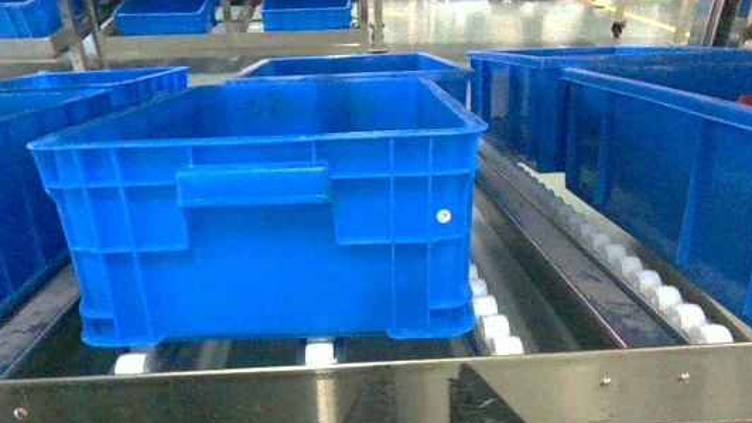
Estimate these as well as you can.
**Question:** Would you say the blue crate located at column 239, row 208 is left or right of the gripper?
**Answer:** left

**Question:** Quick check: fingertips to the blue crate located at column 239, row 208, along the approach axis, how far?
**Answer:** 0.286m

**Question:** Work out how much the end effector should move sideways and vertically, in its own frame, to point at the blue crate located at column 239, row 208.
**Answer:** left 0.099m, down 0.100m

